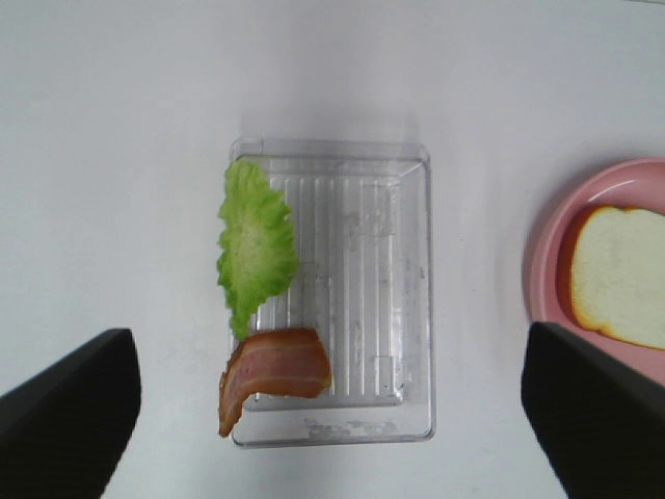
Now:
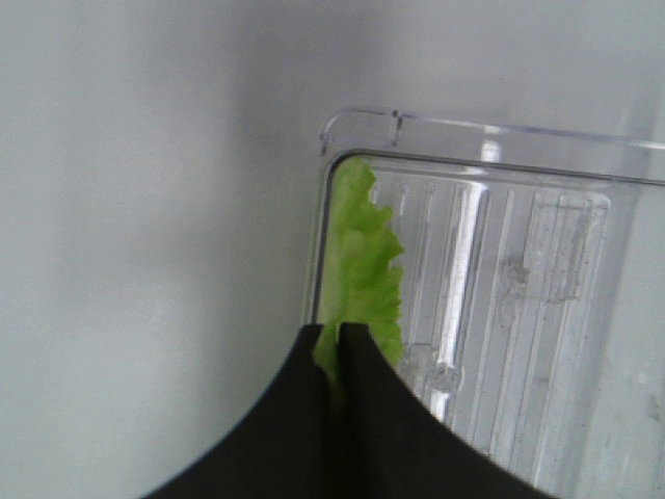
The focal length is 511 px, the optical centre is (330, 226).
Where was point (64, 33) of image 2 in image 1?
[122, 124]
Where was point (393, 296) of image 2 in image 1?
[288, 236]
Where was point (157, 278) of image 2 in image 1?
[167, 233]
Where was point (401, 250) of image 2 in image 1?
[290, 212]
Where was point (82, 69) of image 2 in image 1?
[130, 138]
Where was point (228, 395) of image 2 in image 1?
[206, 293]
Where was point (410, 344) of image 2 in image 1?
[302, 263]
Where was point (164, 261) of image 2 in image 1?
[171, 224]
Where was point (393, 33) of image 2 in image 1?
[274, 109]
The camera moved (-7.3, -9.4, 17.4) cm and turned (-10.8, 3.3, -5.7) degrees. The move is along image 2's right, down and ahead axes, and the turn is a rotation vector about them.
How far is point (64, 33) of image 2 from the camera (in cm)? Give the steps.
Match in image 1: (122, 124)
Lens distortion: small
Corrected for the turn = (122, 124) rotated by (10.8, -3.3, 5.7) degrees = (90, -10)
Shift in y = -10 - 33 = -43 px
Pixels from centre = -10 - 226 = -236 px
Depth = (focal length * move down - pixels from centre * move ahead) / shift = (511 * (-9.4) - (-236) * 17.4) / (-43) = (-4803.4 - (-4106.4)) / (-43) = -697 / (-43) = 16.2 cm
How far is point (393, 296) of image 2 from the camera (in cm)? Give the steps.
Match in image 1: (288, 236)
Lens distortion: small
Corrected for the turn = (288, 236) rotated by (10.8, -3.3, 5.7) degrees = (261, 133)
Shift in y = 133 - 296 = -163 px
Pixels from centre = 133 - 226 = -93 px
Depth = (focal length * move down - pixels from centre * move ahead) / shift = (511 * (-9.4) - (-93) * 17.4) / (-163) = (-4803.4 - (-1618.2)) / (-163) = -3185.2 / (-163) = 19.5 cm
